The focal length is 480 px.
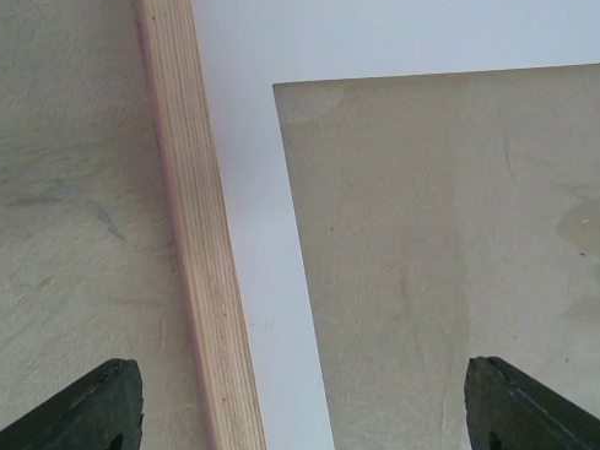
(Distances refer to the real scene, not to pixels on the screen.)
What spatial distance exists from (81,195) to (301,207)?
0.07 m

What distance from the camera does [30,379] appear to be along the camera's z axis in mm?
145

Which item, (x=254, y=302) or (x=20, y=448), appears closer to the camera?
(x=20, y=448)

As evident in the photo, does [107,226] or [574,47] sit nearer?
[107,226]

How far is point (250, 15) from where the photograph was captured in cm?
17.2

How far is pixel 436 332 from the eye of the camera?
0.19 m

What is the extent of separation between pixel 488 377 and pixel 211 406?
10.0 centimetres

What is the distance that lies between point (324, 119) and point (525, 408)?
0.421 feet

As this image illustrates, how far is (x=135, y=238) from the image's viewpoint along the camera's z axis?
0.513ft

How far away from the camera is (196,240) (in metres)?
0.16

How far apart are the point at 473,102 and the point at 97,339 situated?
0.17 metres

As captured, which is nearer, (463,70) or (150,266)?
(150,266)

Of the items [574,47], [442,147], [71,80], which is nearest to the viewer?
[71,80]

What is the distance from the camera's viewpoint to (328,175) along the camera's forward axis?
0.591 feet

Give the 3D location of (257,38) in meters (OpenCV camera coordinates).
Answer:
(-0.016, -0.068, 0.173)

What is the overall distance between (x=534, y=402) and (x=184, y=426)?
0.394 ft

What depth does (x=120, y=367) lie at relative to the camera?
9.4 centimetres

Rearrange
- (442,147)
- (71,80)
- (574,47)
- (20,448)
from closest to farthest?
(20,448) < (71,80) < (442,147) < (574,47)

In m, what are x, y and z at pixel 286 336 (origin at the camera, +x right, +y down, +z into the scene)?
(-0.005, 0.040, 0.172)

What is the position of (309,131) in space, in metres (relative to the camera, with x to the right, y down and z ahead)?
(0.004, -0.035, 0.178)

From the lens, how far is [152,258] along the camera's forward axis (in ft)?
0.52

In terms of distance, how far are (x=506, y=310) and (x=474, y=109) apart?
0.09 metres

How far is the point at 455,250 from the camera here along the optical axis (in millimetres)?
198
